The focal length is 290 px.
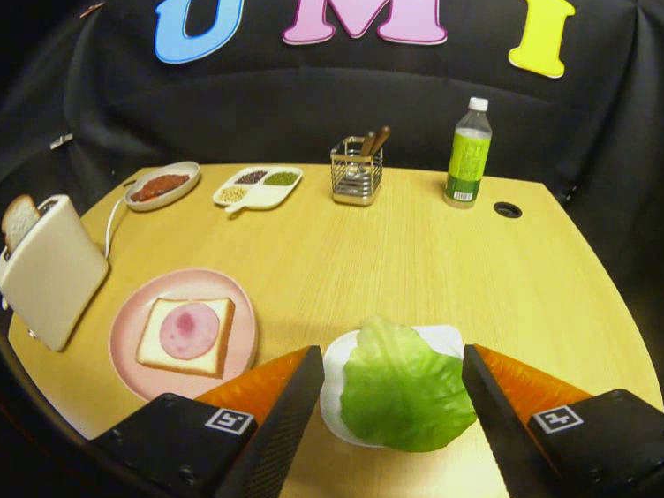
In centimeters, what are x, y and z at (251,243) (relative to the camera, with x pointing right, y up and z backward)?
(-12.7, 0.9, -44.2)

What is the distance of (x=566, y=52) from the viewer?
358 millimetres

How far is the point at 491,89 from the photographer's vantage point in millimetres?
500

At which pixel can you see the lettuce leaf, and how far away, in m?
(405, 387), 0.220 m

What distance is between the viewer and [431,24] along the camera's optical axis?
414 mm

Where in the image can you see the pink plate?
[131, 348]

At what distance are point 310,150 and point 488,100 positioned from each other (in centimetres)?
46.6

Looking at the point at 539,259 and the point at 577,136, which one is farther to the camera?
the point at 577,136

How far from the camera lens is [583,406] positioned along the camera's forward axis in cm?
5.1

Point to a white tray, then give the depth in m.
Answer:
(334, 384), 0.245 m

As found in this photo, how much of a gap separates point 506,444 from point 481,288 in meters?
0.29

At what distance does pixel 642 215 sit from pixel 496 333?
2.199 feet

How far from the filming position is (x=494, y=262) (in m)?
0.36

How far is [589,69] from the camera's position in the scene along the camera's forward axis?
362mm

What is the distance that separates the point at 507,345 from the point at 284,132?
69.5 cm

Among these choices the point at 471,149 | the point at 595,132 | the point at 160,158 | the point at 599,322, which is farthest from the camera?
the point at 160,158

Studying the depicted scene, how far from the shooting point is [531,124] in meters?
0.54

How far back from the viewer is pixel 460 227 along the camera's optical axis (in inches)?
16.97

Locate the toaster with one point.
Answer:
(52, 272)

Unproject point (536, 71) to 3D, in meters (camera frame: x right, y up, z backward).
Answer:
(0.451, 0.490, -0.430)

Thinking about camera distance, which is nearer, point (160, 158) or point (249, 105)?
point (249, 105)
